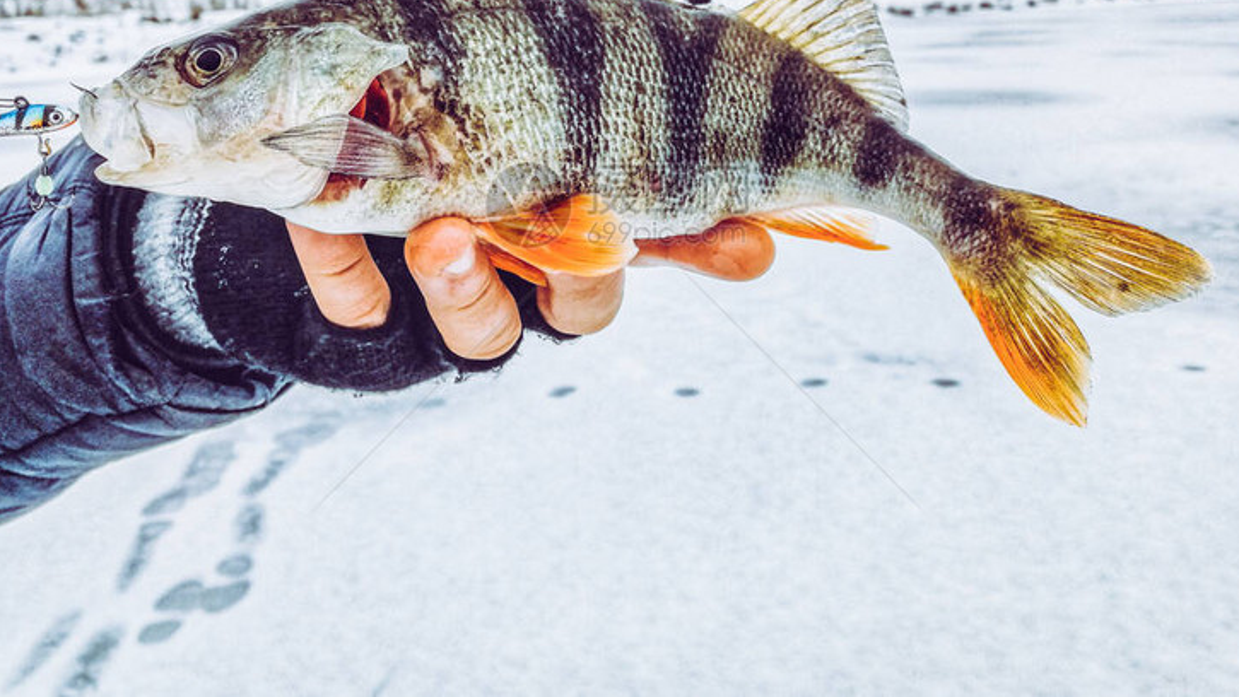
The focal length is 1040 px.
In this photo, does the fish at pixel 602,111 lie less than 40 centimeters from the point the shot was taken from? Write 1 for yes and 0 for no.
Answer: 1
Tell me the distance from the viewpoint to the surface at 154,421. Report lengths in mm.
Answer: Somewhere near 315 millimeters.
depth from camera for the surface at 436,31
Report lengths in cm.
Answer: I'd estimate 24.7 centimeters.
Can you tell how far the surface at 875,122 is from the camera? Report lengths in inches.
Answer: The camera is 11.1 inches from the surface at 875,122.
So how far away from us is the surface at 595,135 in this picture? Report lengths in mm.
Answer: Around 259 millimeters.
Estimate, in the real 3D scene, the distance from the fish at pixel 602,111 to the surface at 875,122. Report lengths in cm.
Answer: Just about 7.8 centimeters.
